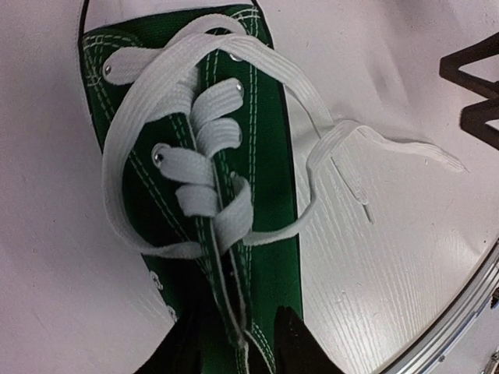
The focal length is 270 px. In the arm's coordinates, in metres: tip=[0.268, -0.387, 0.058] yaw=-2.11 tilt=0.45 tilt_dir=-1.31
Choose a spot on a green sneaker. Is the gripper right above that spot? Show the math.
Green sneaker: pixel (184, 83)
Going straight down, the gripper lands at: (214, 263)
Gap right in the picture ~ -0.019 m
Gap up in the picture ~ 0.084 m
Picture right, in the arm's axes = (cos(yaw), sin(yaw)) = (cos(-2.11), sin(-2.11)) = (-0.513, -0.858)
Picture up, in the arm's axes = (-sin(yaw), cos(yaw)) = (0.858, -0.513)
Move = gap right * picture right + gap up * picture up = -0.019 * (-0.513, -0.858) + 0.084 * (0.858, -0.513) = (0.082, -0.027) m
New position = tip + move = (0.268, -0.387) + (0.082, -0.027) = (0.350, -0.414) m
Length of the move = sqrt(0.082**2 + (-0.027)**2) = 0.086 m
Lined up (within 0.02 m)? 0.086 >= 0.02, so no
